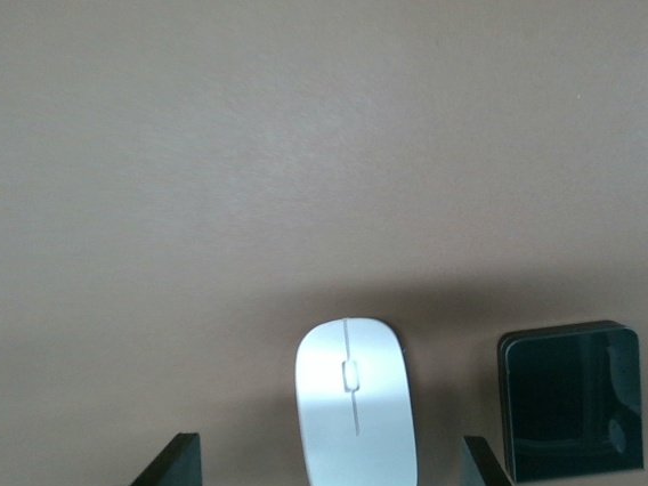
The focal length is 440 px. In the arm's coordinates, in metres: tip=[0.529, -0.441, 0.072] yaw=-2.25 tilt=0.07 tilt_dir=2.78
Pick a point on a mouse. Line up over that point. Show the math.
Mouse: pixel (351, 387)
Spot straight below the gripper: (337, 379)
Gap right in the image: about 0.007 m
Gap up in the image: about -0.004 m
Image right, in the arm's axes = (cos(yaw), sin(yaw)) = (cos(-2.25), sin(-2.25)) = (-0.628, -0.778)
Image up, in the arm's axes = (-sin(yaw), cos(yaw)) = (0.778, -0.628)
Move = gap right * image right + gap up * image up = 0.007 * (-0.628, -0.778) + (-0.004) * (0.778, -0.628) = (-0.008, -0.003) m
Goal = tip + move = (0.529, -0.441) + (-0.008, -0.003) = (0.521, -0.444) m
Length of the move = sqrt((-0.008)^2 + (-0.003)^2) = 0.009 m
Lined up to begin with (within 0.02 m)? 0.009 < 0.02, so yes
